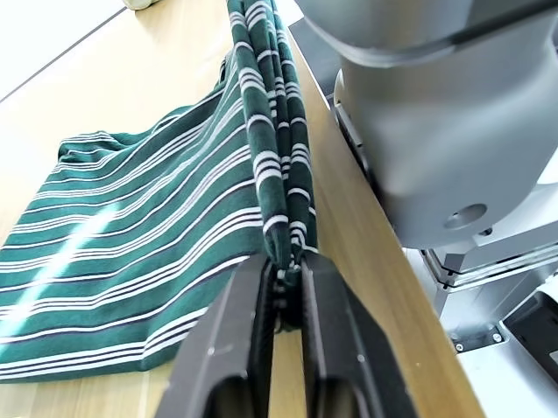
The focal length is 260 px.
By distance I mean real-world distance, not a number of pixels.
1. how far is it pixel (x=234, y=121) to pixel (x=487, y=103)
110 millimeters
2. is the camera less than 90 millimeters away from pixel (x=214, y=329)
yes
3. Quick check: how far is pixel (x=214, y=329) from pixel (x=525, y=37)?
136 millimeters
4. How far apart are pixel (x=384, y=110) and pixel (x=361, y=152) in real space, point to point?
30 millimeters
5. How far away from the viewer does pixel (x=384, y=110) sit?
120 millimeters
